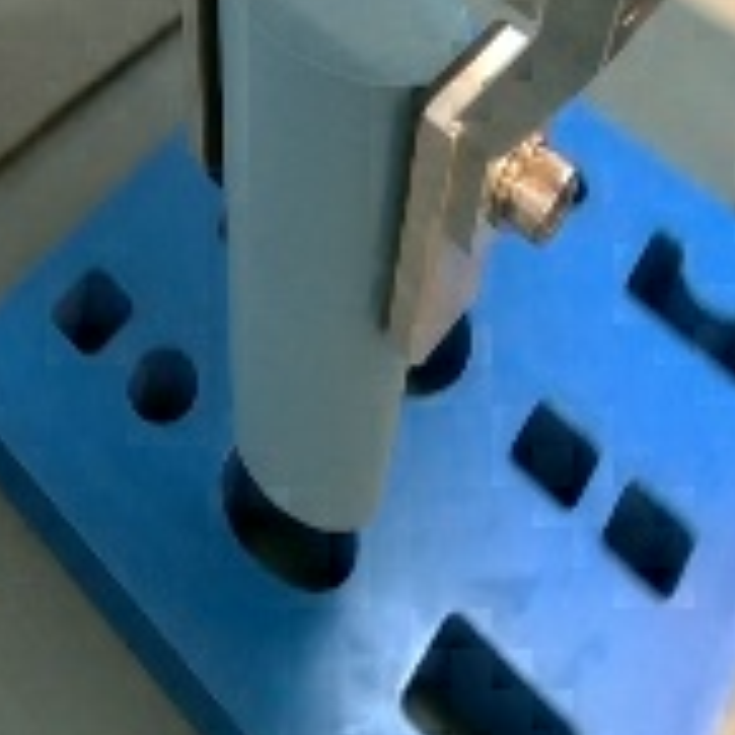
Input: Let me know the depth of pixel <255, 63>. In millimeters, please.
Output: About 123 mm
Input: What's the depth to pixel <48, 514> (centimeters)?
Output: About 23.7 cm
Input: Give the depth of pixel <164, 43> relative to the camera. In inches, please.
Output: About 15.3 in
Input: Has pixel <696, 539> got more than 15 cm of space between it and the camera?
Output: Yes
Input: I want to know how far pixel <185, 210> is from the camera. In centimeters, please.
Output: About 27.9 cm
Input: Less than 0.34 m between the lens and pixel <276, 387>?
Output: Yes
